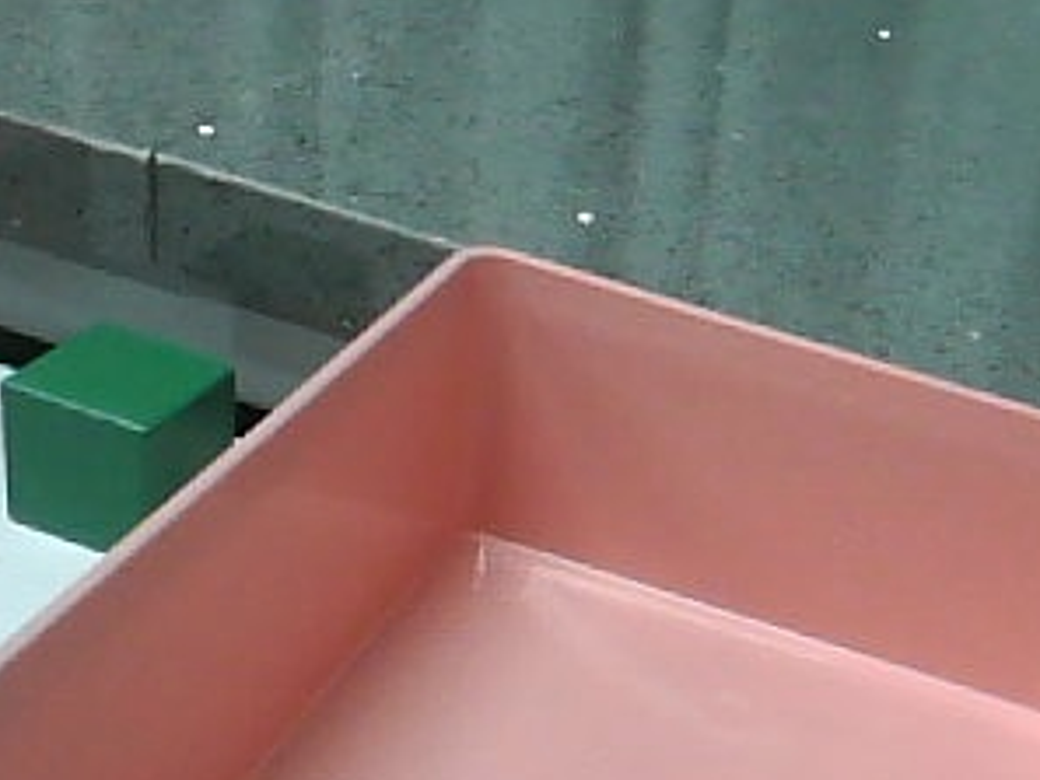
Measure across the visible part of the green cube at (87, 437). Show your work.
True span ≈ 7.1 cm
Edge pixels: (8, 506), (188, 351)
Span in pixels = sqrt((188 - 8)^2 + (506 - 351)^2) = 238 px
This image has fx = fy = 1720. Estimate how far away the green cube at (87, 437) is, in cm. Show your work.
Depth = focal length * true span / span in pixels = 1720 * 7.1 / 238 = 51.3 cm
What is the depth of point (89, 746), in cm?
36.6
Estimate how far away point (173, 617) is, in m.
0.388
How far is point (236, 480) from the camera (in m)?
0.401
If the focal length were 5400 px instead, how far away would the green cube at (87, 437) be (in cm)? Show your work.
Depth = focal length * true span / span in pixels = 5400 * 7.1 / 238 = 161.1 cm
